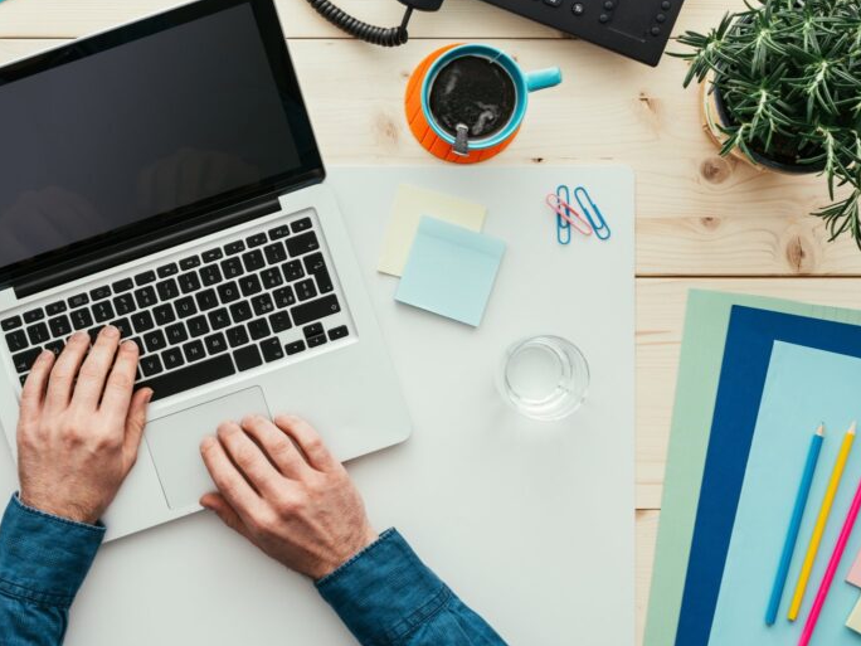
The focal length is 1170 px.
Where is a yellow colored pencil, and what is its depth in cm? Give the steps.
Location: (821, 523)
Opposite edges: (789, 617), (854, 422)
Size in pixels = √((854 − 789)² + (617 − 422)²) = 206 px
Physical size ≈ 17.6 cm
Distance from the camera = focal length × physical size / size in pixels = 1170 × 17.6 / 206 = 100.0 cm
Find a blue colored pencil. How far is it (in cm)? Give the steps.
Location: (794, 525)
Opposite edges: (769, 623), (821, 425)
Size in pixels = √((821 − 769)² + (623 − 425)²) = 205 px
Physical size ≈ 17.5 cm
Distance from the camera = focal length × physical size / size in pixels = 1170 × 17.5 / 205 = 99.9 cm
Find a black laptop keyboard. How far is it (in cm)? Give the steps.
Location: (200, 310)
Opposite edges: (8, 343), (335, 286)
Size in pixels = √((335 − 8)² + (343 − 286)²) = 332 px
Physical size ≈ 27.6 cm
Distance from the camera = focal length × physical size / size in pixels = 1170 × 27.6 / 332 = 97.3 cm
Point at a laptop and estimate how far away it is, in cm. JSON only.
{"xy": [154, 234], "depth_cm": 96.3}
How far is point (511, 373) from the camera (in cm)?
100.5
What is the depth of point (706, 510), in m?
1.003
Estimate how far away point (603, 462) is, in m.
0.999
